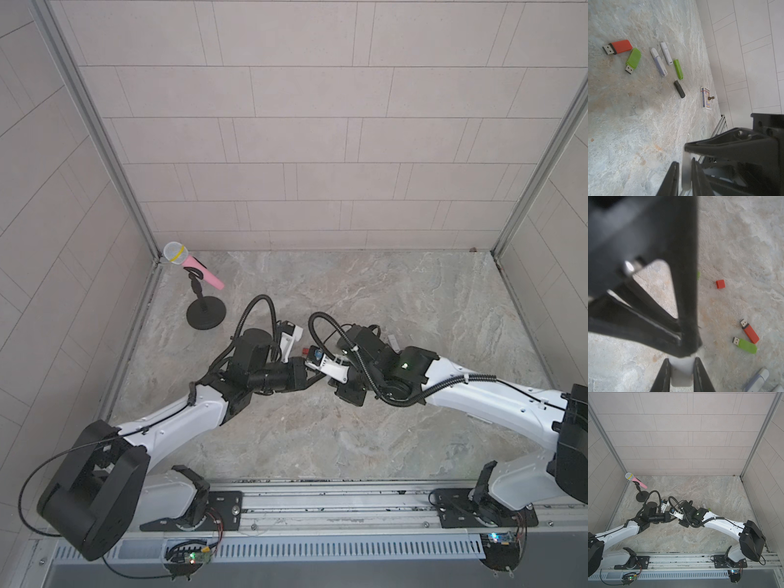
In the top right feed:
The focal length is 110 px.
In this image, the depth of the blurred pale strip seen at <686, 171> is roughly 81 mm.
